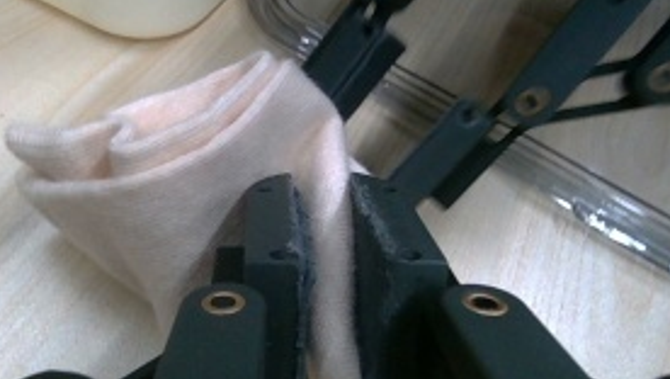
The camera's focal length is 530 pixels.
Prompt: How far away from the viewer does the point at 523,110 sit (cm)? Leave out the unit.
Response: 11.0

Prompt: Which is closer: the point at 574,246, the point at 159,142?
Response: point at 159,142

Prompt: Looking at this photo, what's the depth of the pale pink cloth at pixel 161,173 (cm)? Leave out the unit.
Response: 7.5

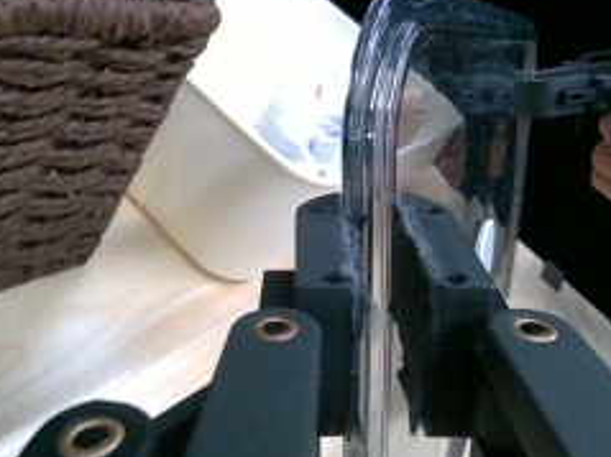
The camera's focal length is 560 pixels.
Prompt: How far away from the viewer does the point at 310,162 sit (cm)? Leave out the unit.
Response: 29.7

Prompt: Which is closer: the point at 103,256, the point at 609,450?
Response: point at 609,450

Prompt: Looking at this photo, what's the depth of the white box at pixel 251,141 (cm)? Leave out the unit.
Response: 22.9

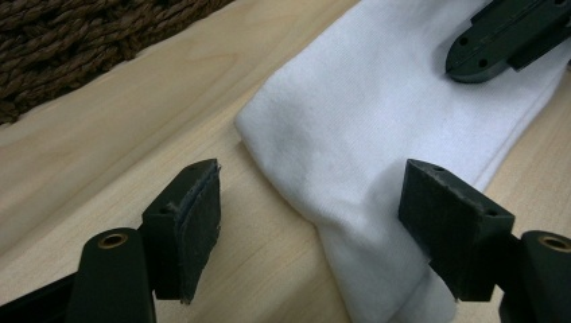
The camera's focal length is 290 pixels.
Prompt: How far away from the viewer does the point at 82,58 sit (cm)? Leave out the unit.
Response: 11.6

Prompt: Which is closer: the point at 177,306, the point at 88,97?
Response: point at 177,306

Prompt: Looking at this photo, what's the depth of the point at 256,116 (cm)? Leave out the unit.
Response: 9.4

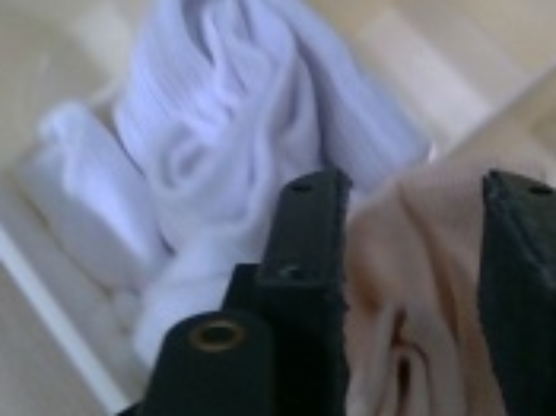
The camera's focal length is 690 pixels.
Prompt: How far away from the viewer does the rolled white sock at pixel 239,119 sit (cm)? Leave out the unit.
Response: 12.0

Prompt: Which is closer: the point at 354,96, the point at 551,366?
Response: point at 551,366

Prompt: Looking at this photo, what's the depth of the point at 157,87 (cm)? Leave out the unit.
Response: 13.6

